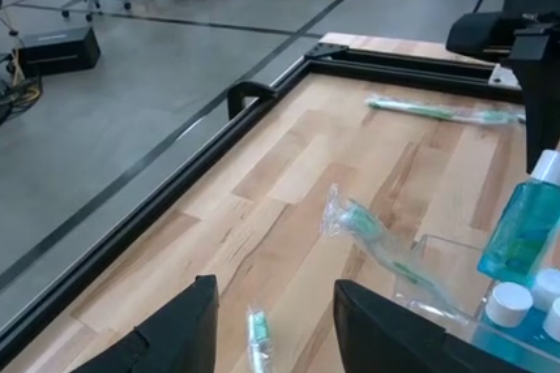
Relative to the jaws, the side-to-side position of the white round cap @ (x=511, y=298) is 16.2 centimeters right.
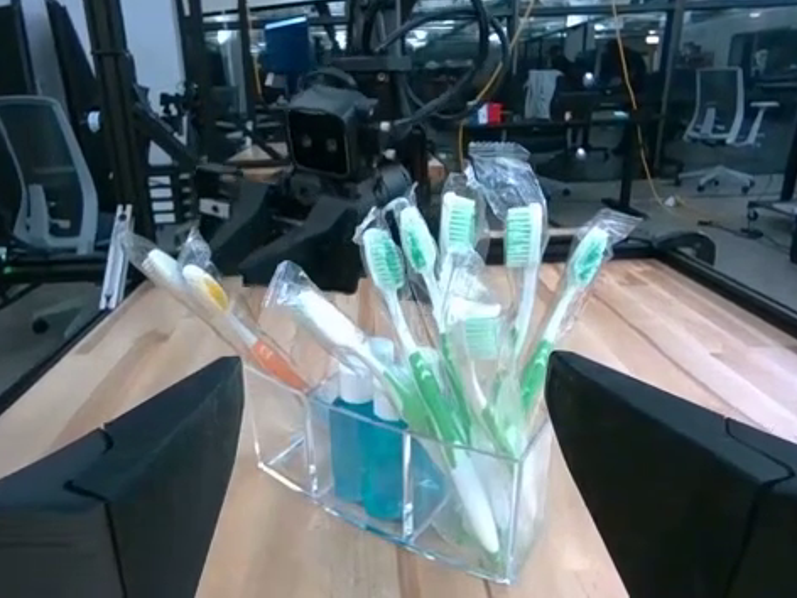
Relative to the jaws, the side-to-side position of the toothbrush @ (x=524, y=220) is 6.4 centimeters right.
